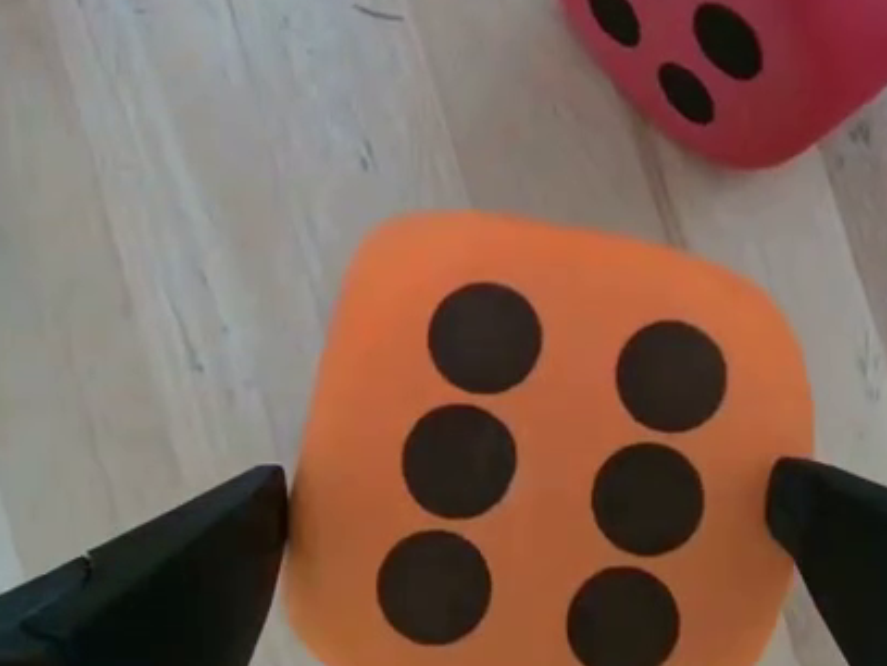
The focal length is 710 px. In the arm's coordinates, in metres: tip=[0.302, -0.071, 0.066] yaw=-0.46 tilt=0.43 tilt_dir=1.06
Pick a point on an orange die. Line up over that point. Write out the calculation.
Orange die: at (538, 571)
Where the gripper would land: (534, 487)
Gap right in the picture ~ -0.001 m
Gap up in the picture ~ -0.012 m
Picture right, in the arm's axes = (cos(yaw), sin(yaw)) = (cos(-0.46), sin(-0.46)) = (0.896, -0.444)
Picture up, in the arm's axes = (-sin(yaw), cos(yaw)) = (0.444, 0.896)
Move = gap right * picture right + gap up * picture up = -0.001 * (0.896, -0.444) + (-0.012) * (0.444, 0.896) = (-0.006, -0.010) m
Target = tip + move = (0.302, -0.071) + (-0.006, -0.010) = (0.296, -0.081) m
Length of the move = sqrt((-0.006)**2 + (-0.010)**2) = 0.012 m
Lined up already (within 0.02 m)? 0.012 < 0.02, so yes
